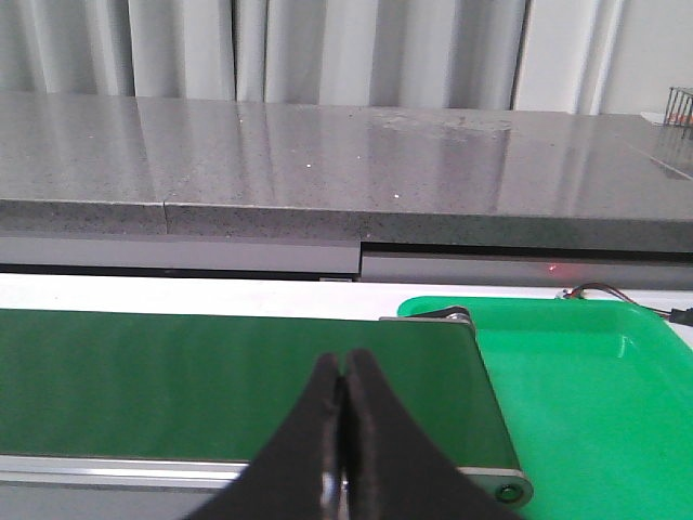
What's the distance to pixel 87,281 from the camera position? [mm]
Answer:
623
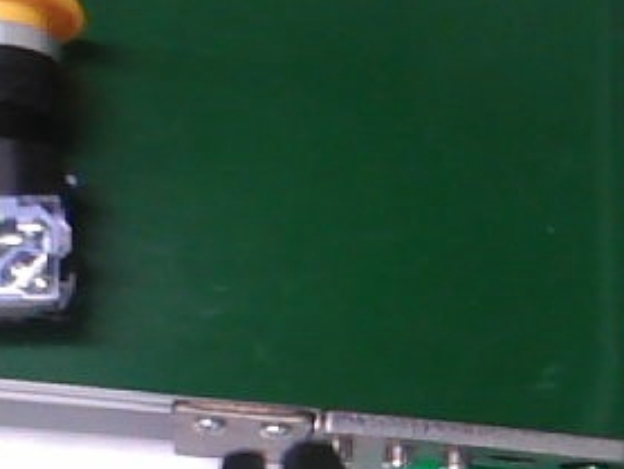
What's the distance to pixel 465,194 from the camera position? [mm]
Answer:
274
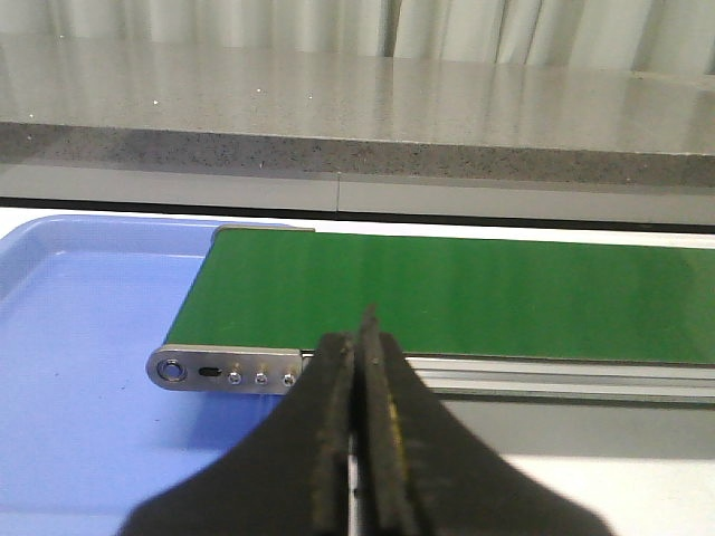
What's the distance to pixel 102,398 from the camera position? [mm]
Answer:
352
